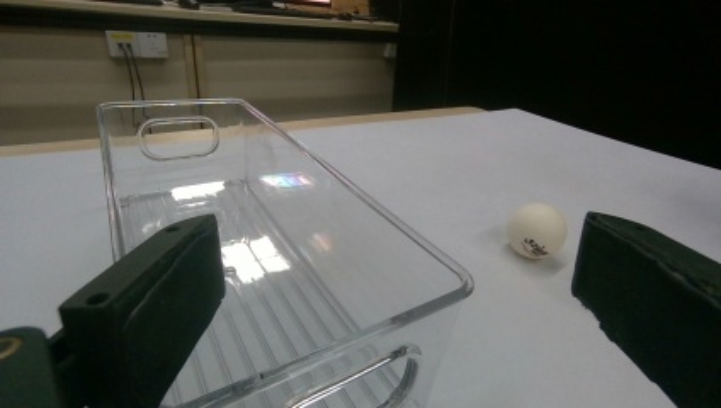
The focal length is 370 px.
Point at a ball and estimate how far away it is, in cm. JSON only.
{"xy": [536, 230], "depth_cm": 24.7}
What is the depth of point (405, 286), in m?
0.155
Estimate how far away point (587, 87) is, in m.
0.923
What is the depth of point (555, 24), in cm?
98.8
